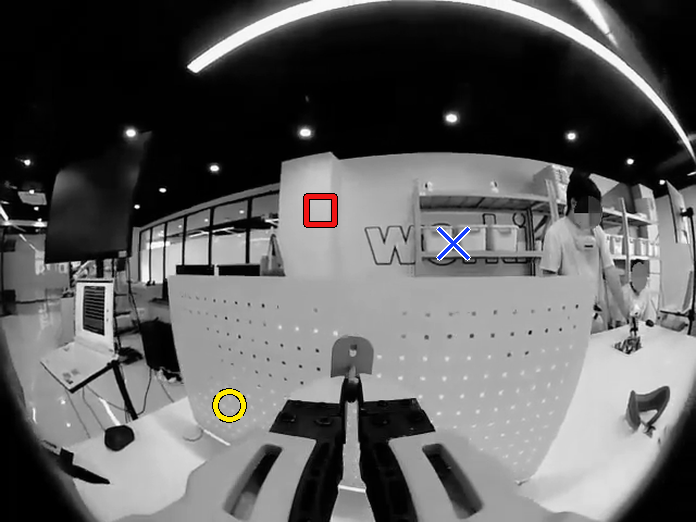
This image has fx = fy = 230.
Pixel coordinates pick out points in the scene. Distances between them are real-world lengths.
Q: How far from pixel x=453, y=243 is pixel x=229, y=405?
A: About 2.18 m
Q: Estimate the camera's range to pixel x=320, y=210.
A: About 2.60 m
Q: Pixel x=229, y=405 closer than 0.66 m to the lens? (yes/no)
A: Yes
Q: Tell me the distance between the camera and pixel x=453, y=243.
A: About 2.06 m
